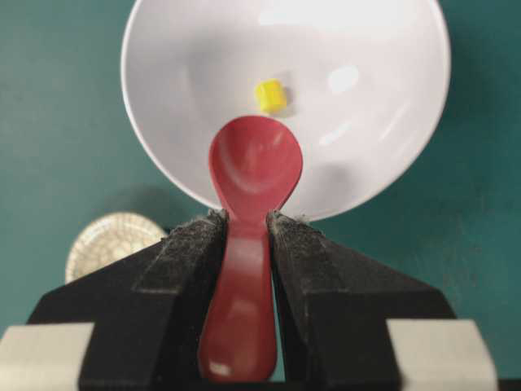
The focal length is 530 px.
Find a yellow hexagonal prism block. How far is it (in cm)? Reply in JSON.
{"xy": [270, 95], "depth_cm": 29.0}
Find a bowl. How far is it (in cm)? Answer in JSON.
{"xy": [164, 122], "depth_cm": 26.6}
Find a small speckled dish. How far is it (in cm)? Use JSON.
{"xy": [110, 239], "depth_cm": 29.0}
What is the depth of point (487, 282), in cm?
29.6
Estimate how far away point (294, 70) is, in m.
0.303
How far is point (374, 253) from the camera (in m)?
0.301
